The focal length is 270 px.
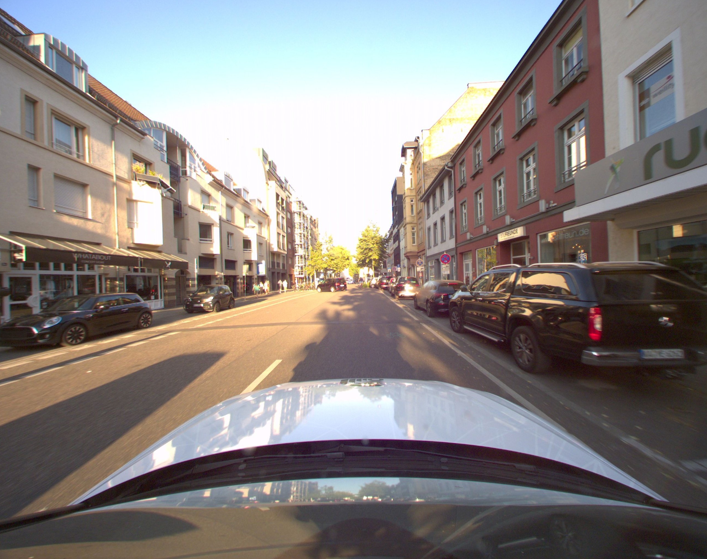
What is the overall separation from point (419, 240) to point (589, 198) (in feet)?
84.5

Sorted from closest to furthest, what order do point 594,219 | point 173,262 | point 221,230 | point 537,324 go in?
1. point 537,324
2. point 594,219
3. point 173,262
4. point 221,230

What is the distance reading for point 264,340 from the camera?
6780 millimetres

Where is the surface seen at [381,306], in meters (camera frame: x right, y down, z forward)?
(1.46, 1.43, 14.11)

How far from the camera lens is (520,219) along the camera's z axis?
11.1 metres

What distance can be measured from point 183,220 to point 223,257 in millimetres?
5523

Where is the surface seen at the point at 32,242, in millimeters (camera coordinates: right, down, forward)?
(-12872, -1450, 10880)

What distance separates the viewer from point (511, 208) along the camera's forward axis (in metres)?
11.9

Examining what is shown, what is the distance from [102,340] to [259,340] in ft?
18.8

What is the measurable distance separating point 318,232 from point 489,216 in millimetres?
67610

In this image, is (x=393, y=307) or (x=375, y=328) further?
(x=393, y=307)

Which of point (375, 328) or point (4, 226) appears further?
point (4, 226)

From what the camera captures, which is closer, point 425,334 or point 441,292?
point 425,334

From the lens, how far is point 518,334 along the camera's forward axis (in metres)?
4.56

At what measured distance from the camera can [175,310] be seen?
649 inches

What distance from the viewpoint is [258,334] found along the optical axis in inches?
296

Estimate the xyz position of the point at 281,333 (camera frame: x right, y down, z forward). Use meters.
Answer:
(-2.06, 1.51, 7.62)

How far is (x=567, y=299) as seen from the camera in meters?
3.52

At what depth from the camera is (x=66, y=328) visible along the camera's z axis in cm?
776

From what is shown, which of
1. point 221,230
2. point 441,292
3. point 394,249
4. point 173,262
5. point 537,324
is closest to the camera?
point 537,324

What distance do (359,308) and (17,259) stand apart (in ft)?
44.2

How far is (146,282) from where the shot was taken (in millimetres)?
18163

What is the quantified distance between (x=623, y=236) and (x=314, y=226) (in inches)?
2773
